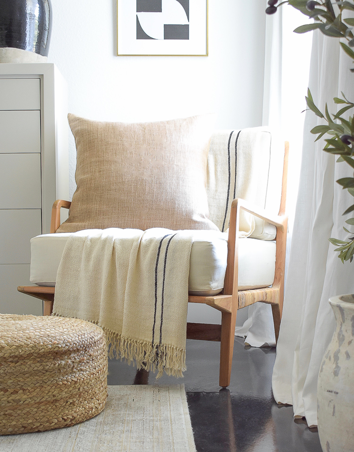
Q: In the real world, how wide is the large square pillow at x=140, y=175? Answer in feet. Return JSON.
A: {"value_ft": 1.5}
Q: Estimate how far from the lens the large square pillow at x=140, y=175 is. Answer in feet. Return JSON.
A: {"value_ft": 7.5}
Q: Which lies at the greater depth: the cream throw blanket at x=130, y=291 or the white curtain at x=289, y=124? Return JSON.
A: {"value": "white curtain"}
